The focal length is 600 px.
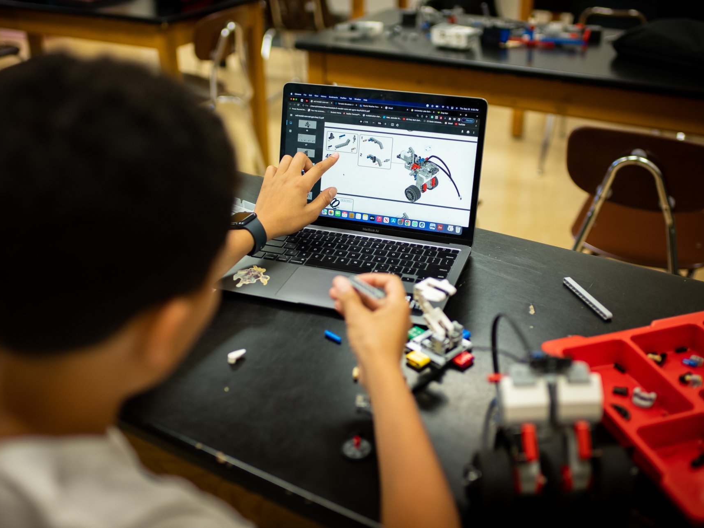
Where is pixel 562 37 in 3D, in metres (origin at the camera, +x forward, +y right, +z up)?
(2.30, 0.81, 0.87)

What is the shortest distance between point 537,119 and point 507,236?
9.61 ft

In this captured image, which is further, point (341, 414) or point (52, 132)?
point (341, 414)

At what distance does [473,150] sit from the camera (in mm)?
1017

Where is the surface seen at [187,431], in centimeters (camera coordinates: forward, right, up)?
(70, -19, -20)

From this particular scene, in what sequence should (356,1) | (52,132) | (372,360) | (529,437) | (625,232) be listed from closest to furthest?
(52,132)
(529,437)
(372,360)
(625,232)
(356,1)

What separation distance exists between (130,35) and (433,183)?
2118 mm

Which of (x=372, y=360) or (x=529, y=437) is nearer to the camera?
(x=529, y=437)

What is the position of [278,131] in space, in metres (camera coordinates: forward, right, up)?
(3.63, -0.45, 0.81)

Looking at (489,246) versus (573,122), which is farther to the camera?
(573,122)

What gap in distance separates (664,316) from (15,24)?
319 centimetres

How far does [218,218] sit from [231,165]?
55mm

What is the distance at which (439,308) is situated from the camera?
82 cm

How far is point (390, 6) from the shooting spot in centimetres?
530

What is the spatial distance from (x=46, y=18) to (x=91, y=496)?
298 cm

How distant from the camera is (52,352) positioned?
480 millimetres

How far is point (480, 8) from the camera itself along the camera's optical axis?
11.7 ft

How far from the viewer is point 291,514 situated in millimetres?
790

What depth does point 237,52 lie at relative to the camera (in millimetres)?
2863

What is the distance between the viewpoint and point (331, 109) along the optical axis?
1076 mm

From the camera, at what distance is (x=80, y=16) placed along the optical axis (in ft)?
8.92

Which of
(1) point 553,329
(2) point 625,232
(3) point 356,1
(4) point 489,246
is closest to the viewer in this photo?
(1) point 553,329

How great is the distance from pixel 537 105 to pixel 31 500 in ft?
6.71
